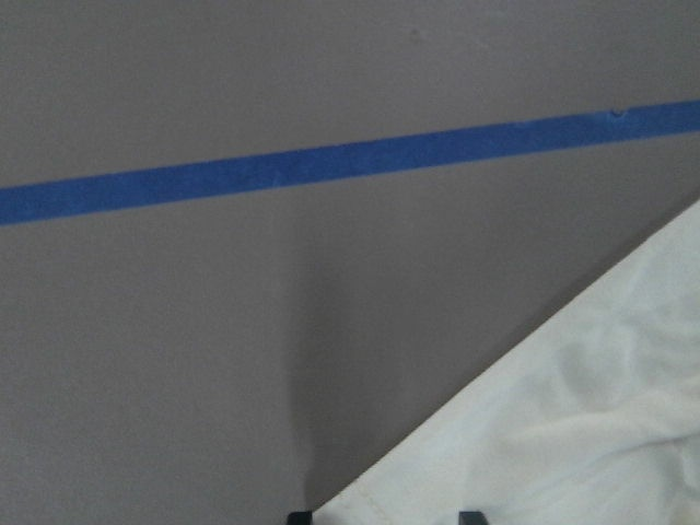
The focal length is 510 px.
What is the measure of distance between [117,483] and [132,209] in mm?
80

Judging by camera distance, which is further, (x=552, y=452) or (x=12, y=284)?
(x=552, y=452)

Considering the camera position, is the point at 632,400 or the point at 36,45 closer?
the point at 36,45

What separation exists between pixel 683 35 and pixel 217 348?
173mm

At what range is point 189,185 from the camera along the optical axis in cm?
14.3

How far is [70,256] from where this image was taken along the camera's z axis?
0.140 metres

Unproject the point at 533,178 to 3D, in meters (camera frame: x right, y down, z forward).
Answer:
(0.056, -0.027, 0.157)

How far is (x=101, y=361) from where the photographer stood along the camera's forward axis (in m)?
0.144

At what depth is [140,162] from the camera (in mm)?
140

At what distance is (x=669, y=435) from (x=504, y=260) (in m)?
0.078

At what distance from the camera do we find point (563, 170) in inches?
6.21

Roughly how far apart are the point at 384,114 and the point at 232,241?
57 millimetres

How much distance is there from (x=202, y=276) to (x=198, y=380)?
0.100ft

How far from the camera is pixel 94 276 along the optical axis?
142 mm

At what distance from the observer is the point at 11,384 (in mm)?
141

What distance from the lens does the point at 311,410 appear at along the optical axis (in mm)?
154

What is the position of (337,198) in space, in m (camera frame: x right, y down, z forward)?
(-0.004, -0.020, 0.149)

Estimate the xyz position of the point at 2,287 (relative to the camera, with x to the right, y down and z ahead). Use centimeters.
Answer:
(-9.5, 0.6, 13.8)

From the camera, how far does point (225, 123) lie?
0.143 m

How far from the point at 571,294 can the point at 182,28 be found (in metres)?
0.140
